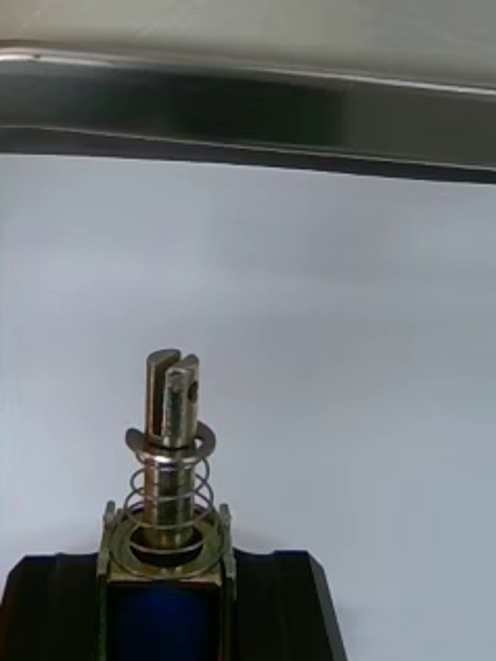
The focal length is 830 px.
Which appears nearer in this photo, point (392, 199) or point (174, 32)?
point (174, 32)

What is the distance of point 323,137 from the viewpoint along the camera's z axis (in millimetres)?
117

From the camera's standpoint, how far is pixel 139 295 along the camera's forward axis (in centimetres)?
16.0

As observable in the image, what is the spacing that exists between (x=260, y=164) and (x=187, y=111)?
0.038 metres

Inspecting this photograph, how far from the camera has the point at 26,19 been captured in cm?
13.0

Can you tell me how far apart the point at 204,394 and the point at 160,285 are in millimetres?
28

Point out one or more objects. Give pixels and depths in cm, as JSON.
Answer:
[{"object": "tray", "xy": [317, 101], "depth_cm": 11.3}]

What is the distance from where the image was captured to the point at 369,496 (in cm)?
19.8

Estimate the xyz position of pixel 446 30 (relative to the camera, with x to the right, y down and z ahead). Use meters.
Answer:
(0.035, -0.053, 0.142)

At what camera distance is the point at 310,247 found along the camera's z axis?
0.523 ft

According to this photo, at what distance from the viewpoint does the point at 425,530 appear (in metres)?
0.206

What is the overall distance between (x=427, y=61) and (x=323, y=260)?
4.2 centimetres

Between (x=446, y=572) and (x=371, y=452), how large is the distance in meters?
0.045

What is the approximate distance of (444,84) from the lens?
115mm

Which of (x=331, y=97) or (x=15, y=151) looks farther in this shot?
(x=15, y=151)

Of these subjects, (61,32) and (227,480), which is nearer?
(61,32)

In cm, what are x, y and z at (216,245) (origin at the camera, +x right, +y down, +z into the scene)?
(-0.6, -1.6, 15.6)

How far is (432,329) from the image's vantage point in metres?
0.174
